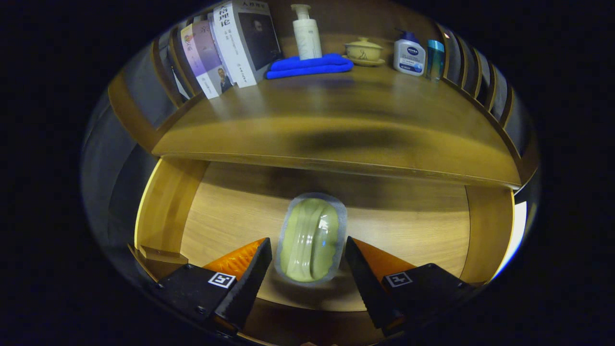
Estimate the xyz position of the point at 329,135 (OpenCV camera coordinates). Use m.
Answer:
(0.013, -0.036, 0.109)

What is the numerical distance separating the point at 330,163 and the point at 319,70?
198 millimetres

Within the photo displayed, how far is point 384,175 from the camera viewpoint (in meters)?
0.095

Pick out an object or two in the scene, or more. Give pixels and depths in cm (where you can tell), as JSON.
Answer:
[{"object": "saucer", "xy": [365, 63]}, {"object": "white pump bottle", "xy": [306, 33]}, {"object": "folded blue cloth", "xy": [310, 66], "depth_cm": 18.1}, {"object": "clear packet", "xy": [311, 238]}, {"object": "white lotion bottle", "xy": [409, 56]}, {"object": "drawer", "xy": [163, 216]}]

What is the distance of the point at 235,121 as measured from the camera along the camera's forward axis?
140 millimetres

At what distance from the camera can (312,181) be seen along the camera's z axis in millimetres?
240

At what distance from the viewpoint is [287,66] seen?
7.18 inches

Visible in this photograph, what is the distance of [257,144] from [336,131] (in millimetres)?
61

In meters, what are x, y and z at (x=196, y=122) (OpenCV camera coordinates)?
(-0.160, -0.092, 0.162)

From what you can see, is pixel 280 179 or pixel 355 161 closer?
pixel 355 161

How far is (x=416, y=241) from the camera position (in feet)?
0.561

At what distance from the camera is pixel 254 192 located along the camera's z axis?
0.241m

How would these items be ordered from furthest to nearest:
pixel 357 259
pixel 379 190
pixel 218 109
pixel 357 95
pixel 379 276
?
pixel 379 190, pixel 218 109, pixel 357 95, pixel 357 259, pixel 379 276

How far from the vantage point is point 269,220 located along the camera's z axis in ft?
0.707

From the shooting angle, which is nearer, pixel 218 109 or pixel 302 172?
pixel 218 109

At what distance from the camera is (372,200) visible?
0.700ft

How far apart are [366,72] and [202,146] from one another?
26.5 cm

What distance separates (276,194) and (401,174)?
0.609 feet
